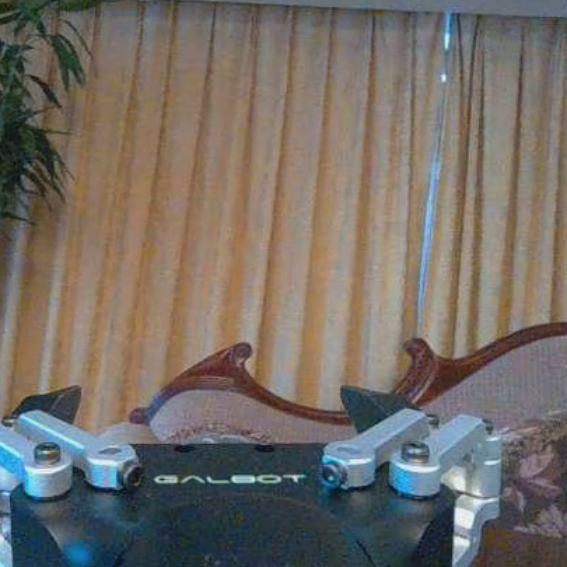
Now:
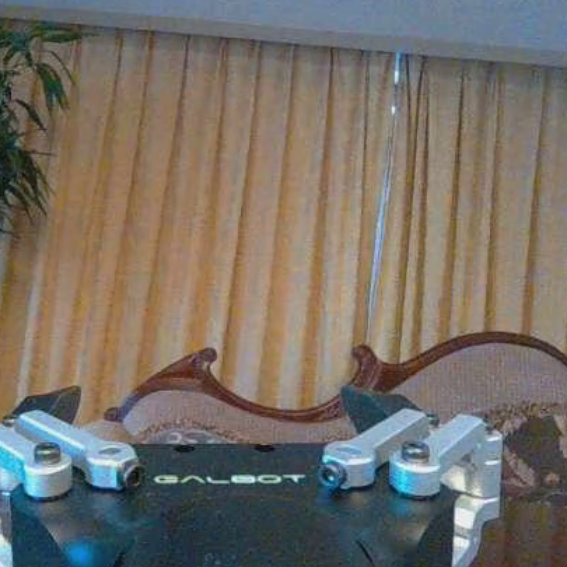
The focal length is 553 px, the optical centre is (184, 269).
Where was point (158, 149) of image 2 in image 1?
[185, 127]
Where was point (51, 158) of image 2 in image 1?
[70, 140]
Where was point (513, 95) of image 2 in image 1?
out of view
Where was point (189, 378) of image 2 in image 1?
[222, 376]
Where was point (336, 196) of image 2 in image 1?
[381, 174]
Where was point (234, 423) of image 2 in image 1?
[270, 425]
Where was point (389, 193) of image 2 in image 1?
[441, 170]
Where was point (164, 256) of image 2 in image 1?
[193, 244]
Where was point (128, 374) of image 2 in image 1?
[156, 372]
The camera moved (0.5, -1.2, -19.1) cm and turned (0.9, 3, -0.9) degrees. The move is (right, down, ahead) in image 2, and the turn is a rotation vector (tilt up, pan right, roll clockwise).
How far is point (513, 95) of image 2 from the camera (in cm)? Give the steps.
Match in image 1: out of view, so can't triangulate
Depth ≈ 259.0 cm
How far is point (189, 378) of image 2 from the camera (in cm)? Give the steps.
Match in image 1: (222, 376)
Lens distortion: small
With the camera's turn undone = (222, 376) rotated by (-0.9, -3, 0.9) degrees = (191, 385)
Parallax in y = 385 - 378 = 7 px, too small to triangulate
Depth ≈ 200.2 cm
